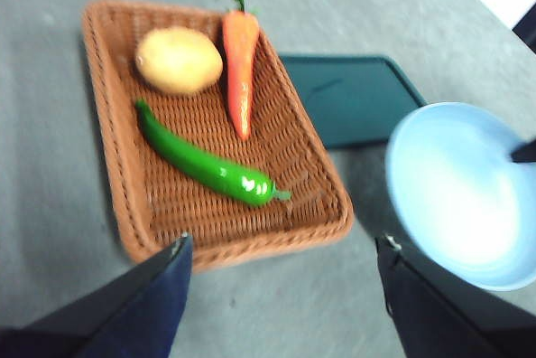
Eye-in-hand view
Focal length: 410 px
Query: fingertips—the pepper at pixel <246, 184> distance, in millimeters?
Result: 234 millimeters in a straight line.
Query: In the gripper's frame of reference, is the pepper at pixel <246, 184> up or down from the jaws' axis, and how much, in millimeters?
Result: The TCP, moving up or down in the end effector's frame to center on the pepper at pixel <246, 184>, needs to go 72 millimeters down.
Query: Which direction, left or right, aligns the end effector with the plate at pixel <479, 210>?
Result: The plate at pixel <479, 210>? right.
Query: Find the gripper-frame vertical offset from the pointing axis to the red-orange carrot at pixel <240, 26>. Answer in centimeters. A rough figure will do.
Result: The up/down move of the end effector in its own frame that lines it up with the red-orange carrot at pixel <240, 26> is 6 centimeters up.
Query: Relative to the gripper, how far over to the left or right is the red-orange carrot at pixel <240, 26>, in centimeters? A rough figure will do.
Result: For the red-orange carrot at pixel <240, 26>: 5 centimeters to the left.
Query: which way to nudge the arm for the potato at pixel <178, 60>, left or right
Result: Left, judging by the image.
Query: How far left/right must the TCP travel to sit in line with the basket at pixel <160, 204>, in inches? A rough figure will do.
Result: Something like 4 inches to the left.
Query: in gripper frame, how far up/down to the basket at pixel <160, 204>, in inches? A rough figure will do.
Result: The up/down move of the end effector in its own frame that lines it up with the basket at pixel <160, 204> is 3 inches down.
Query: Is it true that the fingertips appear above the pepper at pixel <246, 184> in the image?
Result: No.
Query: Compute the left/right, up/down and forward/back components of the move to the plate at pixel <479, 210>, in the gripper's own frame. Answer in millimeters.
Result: Using the gripper's own axes, the move from the fingertips to the plate at pixel <479, 210> is 204 millimeters to the right, 126 millimeters down and 277 millimeters forward.
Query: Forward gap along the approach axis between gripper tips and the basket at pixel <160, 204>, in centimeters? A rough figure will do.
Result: The basket at pixel <160, 204>: 20 centimeters.
